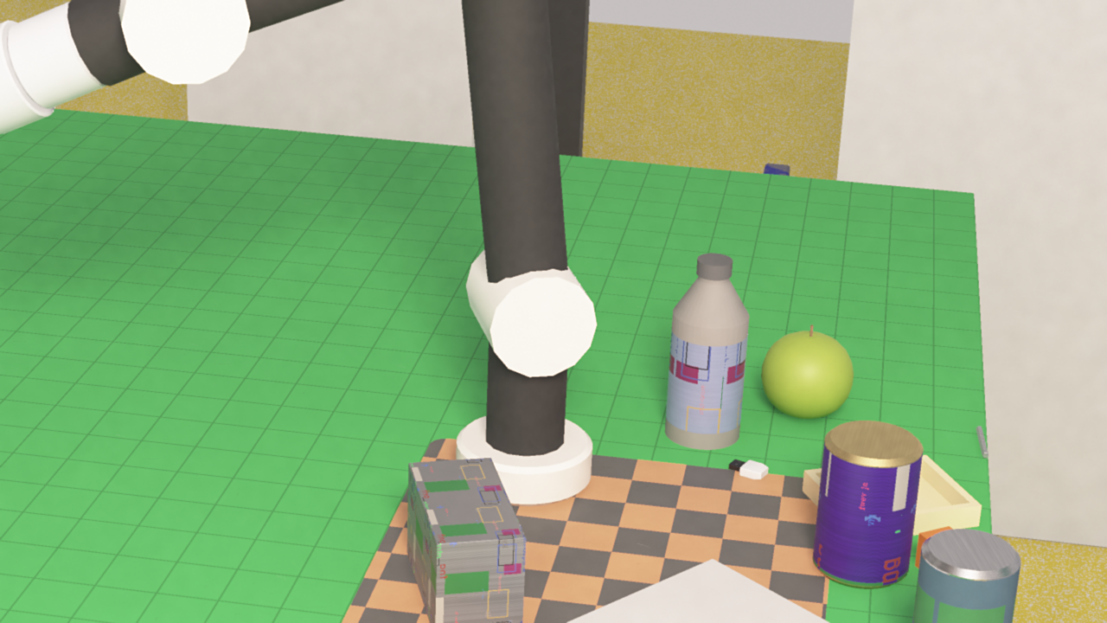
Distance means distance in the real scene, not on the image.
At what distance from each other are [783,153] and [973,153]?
197.9 centimetres

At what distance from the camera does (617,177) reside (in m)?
2.471

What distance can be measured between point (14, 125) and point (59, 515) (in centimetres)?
33.8

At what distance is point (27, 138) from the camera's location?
251.6cm

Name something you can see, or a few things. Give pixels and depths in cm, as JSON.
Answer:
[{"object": "can", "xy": [867, 504], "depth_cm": 158.9}]

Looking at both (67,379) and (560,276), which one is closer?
(560,276)

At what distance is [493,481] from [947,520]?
38.1 cm

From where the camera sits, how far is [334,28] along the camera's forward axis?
160.37 inches

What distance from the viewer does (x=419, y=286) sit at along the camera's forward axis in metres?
2.141

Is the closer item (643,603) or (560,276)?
(643,603)

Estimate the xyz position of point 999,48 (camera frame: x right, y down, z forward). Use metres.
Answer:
(0.650, -0.382, 3.114)

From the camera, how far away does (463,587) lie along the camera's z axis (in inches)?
59.67

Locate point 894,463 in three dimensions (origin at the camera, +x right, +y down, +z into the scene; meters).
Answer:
(0.252, 0.112, 1.579)

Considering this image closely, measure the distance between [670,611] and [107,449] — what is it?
533mm

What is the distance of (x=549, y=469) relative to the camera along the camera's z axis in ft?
5.613

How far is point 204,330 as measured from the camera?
2.018 meters

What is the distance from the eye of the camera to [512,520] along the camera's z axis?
153.4 centimetres

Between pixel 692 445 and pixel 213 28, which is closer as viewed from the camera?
pixel 213 28
